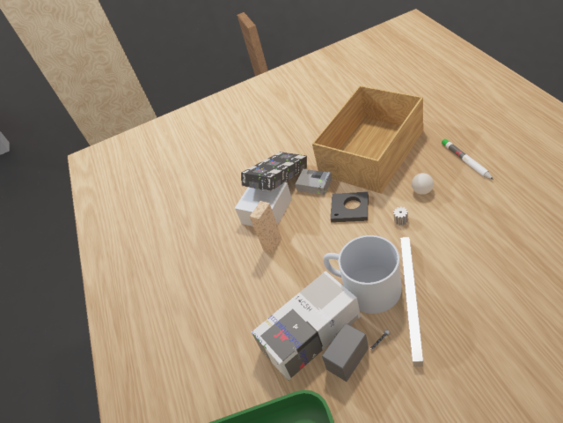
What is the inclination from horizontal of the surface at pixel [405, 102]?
~90°.
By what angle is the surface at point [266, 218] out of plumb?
~1°.
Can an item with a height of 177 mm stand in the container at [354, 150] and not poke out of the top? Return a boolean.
False
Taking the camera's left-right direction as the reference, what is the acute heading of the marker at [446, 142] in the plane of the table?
~64°.
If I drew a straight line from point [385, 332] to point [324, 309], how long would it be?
~102 mm.
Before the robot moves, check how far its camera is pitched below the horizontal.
~46°.
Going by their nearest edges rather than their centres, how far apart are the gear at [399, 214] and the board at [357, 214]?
~47 mm.
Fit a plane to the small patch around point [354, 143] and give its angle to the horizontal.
~0°.
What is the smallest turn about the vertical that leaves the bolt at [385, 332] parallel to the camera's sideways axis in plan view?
~42°.
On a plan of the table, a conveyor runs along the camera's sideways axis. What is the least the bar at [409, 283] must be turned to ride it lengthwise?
~85°.
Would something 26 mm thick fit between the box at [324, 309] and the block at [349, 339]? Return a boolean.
False
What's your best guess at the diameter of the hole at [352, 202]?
~32 mm.
